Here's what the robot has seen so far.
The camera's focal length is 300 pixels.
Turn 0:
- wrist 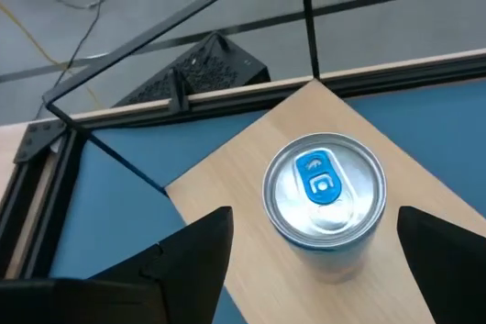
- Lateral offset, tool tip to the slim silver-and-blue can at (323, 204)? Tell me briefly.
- Roughly 0.006m to the right.
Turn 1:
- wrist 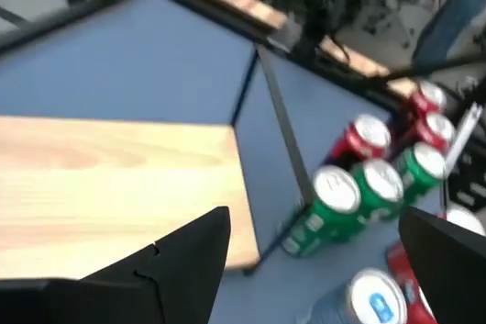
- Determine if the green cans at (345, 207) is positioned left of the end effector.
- no
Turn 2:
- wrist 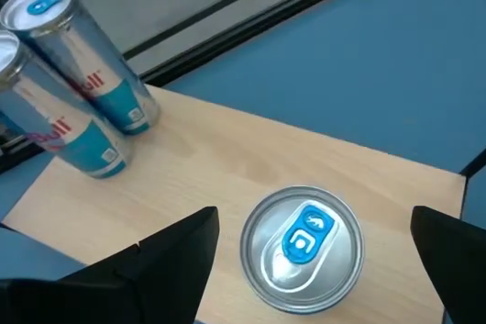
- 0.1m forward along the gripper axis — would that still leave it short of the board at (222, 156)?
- yes
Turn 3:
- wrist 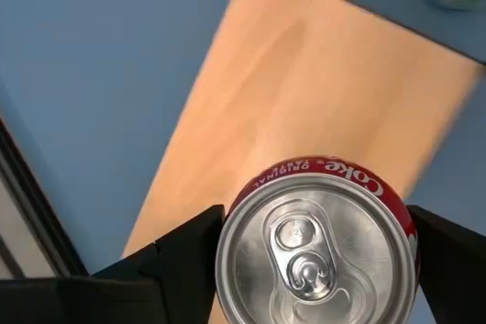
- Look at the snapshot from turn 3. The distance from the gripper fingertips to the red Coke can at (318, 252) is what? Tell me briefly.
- roughly 0.021m
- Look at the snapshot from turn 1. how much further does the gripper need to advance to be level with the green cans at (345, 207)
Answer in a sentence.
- I'd say 0.186m.
